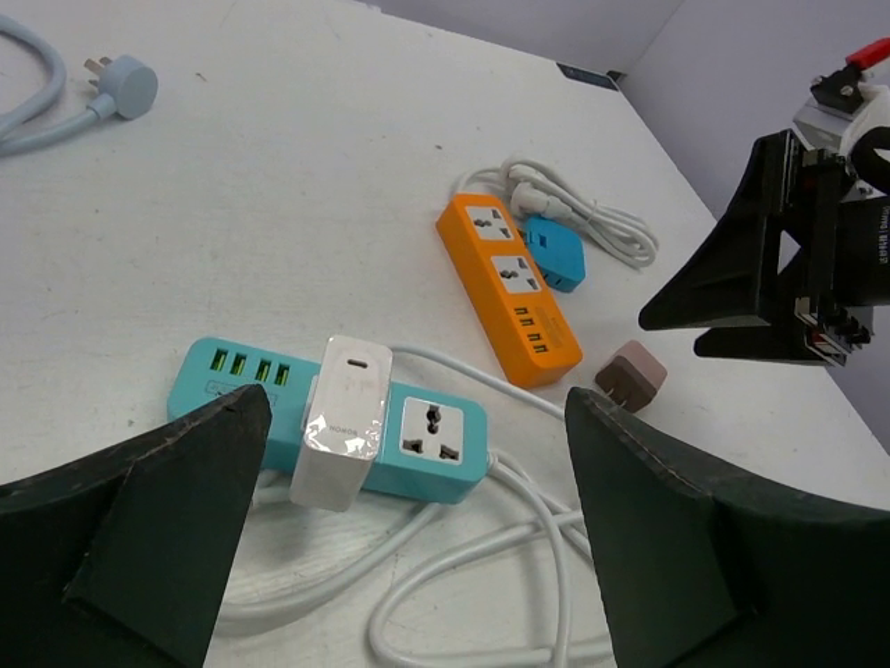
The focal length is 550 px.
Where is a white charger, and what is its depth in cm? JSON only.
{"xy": [348, 411], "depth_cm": 21.2}
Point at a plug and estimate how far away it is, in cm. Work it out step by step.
Pixel: (125, 84)
Edge pixels: (98, 89), (158, 85)
Apparent size = √((158 − 98)² + (89 − 85)²) = 60 px
True size ≈ 3.7 cm
Depth = focal length × true size ÷ apparent size = 550 × 3.7 ÷ 60 = 33.9 cm
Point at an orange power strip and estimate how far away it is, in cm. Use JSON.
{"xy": [536, 347], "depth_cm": 37.4}
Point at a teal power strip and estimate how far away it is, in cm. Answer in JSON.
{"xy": [217, 365], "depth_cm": 26.8}
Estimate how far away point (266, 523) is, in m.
0.267
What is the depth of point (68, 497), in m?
0.074
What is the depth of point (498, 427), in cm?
36.1
